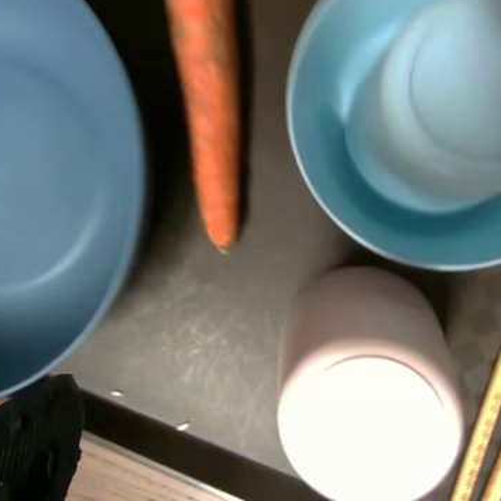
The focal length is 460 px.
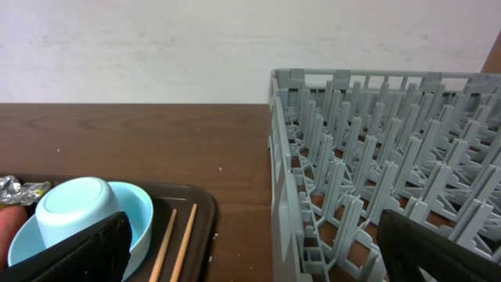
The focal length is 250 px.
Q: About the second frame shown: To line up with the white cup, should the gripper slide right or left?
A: left
